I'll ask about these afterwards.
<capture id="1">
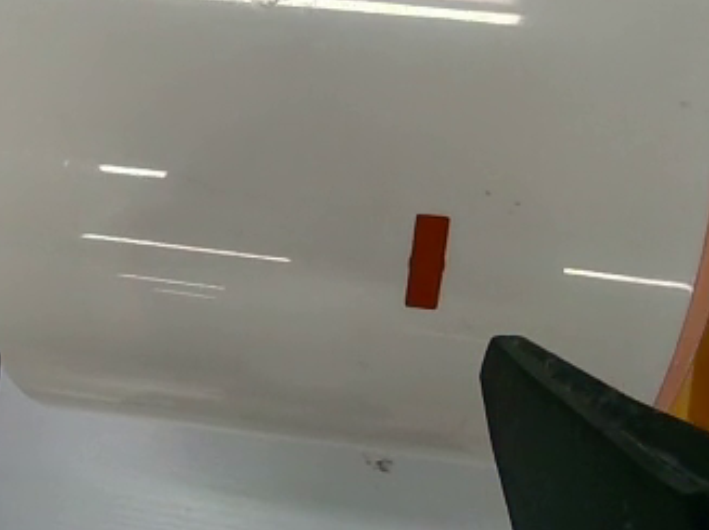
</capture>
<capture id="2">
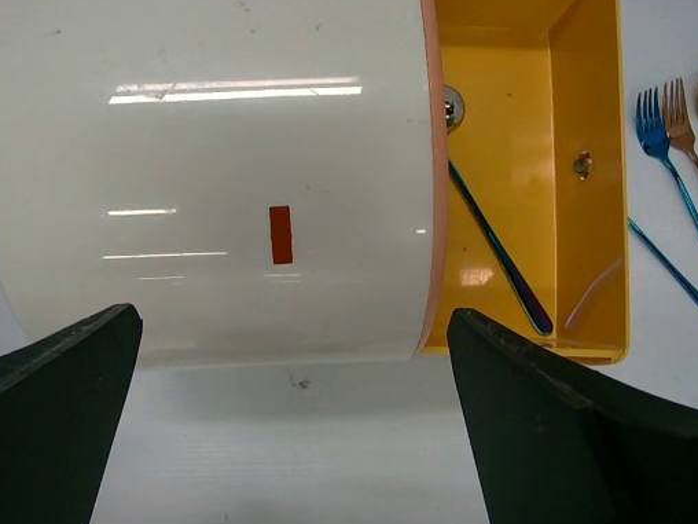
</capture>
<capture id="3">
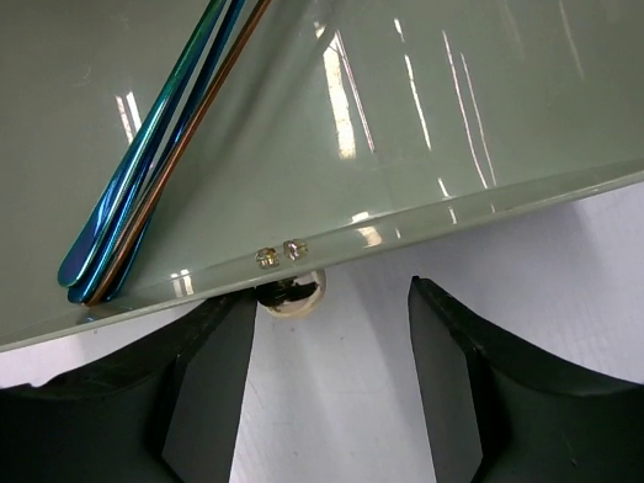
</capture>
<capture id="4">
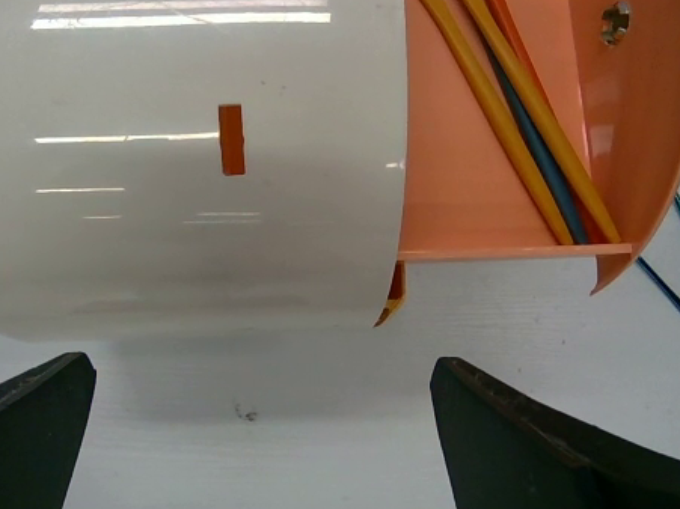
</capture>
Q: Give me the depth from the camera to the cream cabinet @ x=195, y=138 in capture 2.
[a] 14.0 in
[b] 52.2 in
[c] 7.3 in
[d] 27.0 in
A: [c]
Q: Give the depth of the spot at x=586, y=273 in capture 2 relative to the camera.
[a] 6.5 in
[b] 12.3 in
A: [b]
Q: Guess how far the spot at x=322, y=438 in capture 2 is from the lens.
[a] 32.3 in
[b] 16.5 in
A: [b]
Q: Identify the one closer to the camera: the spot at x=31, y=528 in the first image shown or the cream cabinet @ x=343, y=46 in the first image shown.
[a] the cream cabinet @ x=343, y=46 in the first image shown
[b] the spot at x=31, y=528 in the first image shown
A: [a]
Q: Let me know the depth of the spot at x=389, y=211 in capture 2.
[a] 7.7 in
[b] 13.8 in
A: [a]
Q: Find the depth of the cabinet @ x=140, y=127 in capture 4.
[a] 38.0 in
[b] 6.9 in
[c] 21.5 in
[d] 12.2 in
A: [b]
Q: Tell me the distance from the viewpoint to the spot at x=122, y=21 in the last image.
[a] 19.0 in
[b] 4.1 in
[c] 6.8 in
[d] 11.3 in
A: [c]
